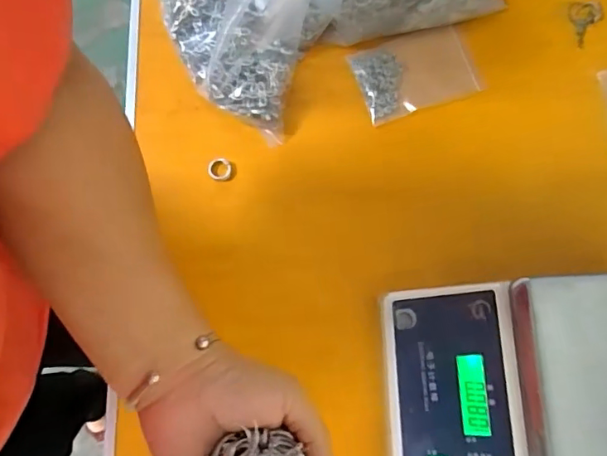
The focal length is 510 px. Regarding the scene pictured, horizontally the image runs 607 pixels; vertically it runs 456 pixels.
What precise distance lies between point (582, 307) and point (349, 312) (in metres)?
0.20

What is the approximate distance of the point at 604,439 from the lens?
1.052 feet

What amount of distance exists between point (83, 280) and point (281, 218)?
0.24 m

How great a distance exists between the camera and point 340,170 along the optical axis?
1.621ft

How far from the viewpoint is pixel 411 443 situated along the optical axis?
15.43 inches

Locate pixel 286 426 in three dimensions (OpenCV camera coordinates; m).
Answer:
(-0.009, 0.107, 0.274)

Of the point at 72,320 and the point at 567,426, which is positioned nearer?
the point at 72,320

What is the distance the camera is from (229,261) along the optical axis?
47.0cm

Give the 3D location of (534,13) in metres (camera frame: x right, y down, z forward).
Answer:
(0.233, -0.215, 0.500)

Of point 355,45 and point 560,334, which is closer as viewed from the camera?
point 560,334

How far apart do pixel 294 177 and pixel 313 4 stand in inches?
6.40

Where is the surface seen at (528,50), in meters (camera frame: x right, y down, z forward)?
(0.225, -0.177, 0.496)

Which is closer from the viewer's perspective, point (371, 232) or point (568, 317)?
point (568, 317)

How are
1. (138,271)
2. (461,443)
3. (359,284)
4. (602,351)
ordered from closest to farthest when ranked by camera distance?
(138,271), (602,351), (461,443), (359,284)

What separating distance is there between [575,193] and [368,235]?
0.20 m

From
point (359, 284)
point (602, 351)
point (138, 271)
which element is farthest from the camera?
point (359, 284)

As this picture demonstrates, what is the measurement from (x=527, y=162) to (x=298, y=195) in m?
0.22

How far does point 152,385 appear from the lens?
0.26m

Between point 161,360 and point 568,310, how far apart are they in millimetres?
265

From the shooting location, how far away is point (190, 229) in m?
0.48

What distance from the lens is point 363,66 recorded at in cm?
49.9

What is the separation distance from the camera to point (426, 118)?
0.49 metres

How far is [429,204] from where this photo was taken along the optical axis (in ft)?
1.57
